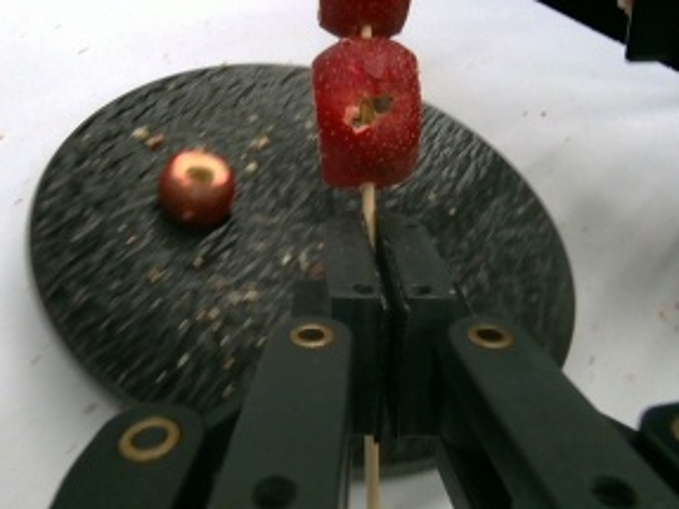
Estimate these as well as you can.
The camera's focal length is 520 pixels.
Q1. Looking at the small whole red fruit at 197,188, how wide is it? Reply in plain English.
A1. That'd be about 2.7 centimeters.

Q2. Depth estimate for the small whole red fruit at 197,188, please. Reply in plain English.
A2. It's about 19.3 centimeters away.

